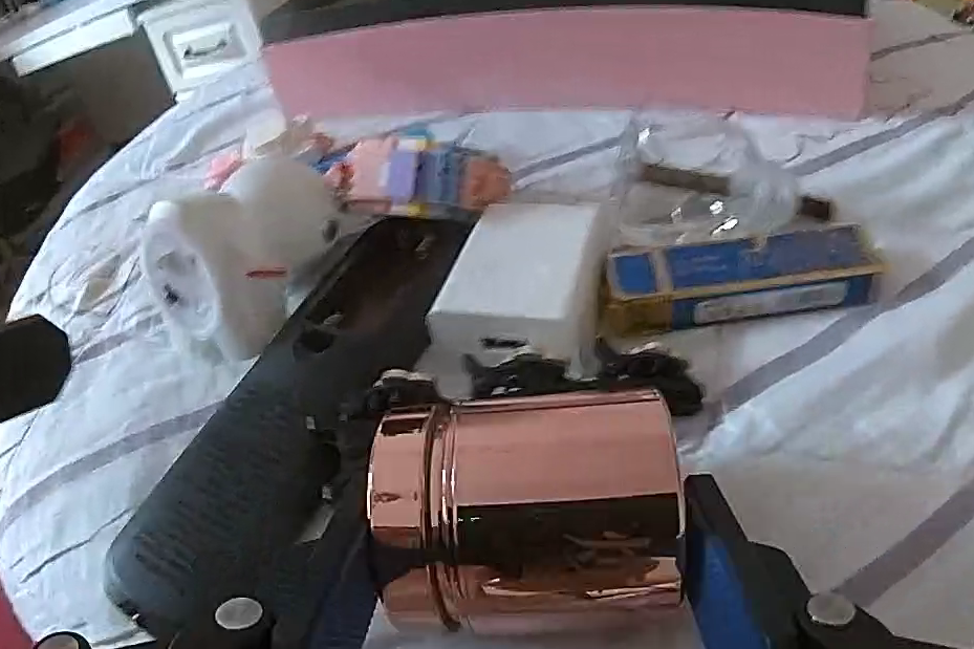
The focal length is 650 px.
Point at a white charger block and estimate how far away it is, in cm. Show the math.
Location: (521, 283)
Endpoints: (451, 271), (597, 287)
Apparent size = √((597 − 451)² + (287 − 271)²) = 147 px
Actual size ≈ 3.9 cm
Distance = focal length × actual size / apparent size = 650 × 3.9 / 147 = 17.2 cm
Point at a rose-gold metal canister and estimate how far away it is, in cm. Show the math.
Location: (527, 515)
Endpoints: (372, 529), (683, 500)
Apparent size = √((683 − 372)² + (529 − 500)²) = 312 px
Actual size ≈ 5.0 cm
Distance = focal length × actual size / apparent size = 650 × 5.0 / 312 = 10.4 cm
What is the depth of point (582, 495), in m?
0.099
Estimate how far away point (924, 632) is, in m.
0.100
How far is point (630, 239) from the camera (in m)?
0.190
